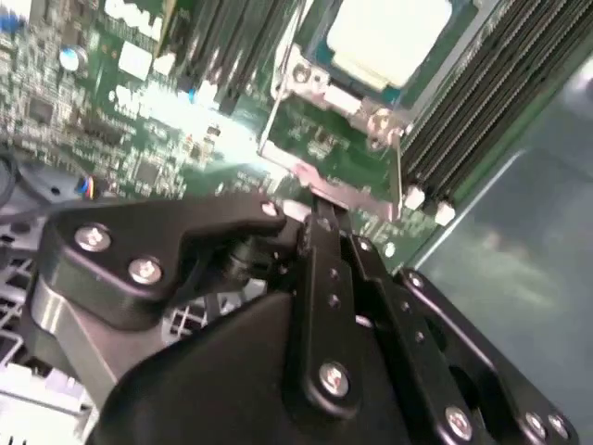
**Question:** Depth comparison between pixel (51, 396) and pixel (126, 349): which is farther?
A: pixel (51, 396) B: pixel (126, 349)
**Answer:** A

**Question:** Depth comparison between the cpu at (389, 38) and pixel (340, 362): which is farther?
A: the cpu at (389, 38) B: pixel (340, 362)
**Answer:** A

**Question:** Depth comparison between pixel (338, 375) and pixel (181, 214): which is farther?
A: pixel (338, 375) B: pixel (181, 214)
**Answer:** B

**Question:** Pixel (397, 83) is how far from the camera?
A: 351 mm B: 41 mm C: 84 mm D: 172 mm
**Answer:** D

